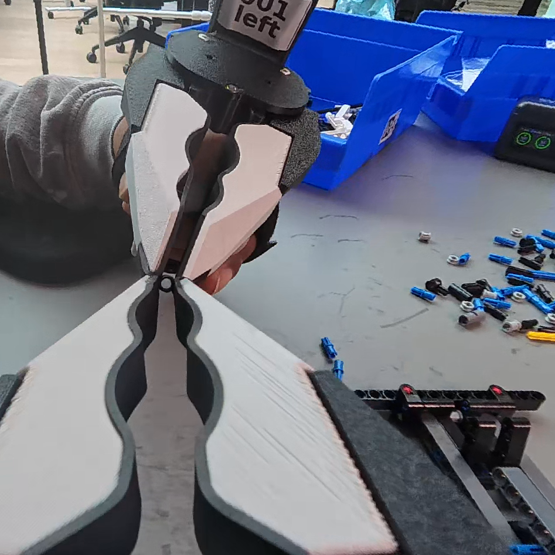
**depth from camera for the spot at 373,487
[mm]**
75

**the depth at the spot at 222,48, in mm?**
246

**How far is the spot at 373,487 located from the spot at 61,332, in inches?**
9.3

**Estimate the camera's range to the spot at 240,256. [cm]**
22.6

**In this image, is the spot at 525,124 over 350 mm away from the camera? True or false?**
True

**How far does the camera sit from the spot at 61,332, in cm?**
26.2

